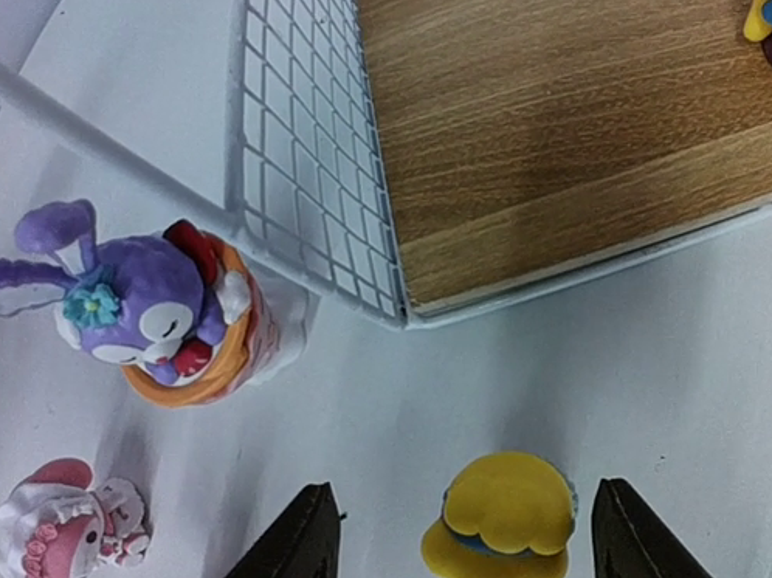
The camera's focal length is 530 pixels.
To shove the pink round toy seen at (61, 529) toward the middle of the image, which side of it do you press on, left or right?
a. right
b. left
b
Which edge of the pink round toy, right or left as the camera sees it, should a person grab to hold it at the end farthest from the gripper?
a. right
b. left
b
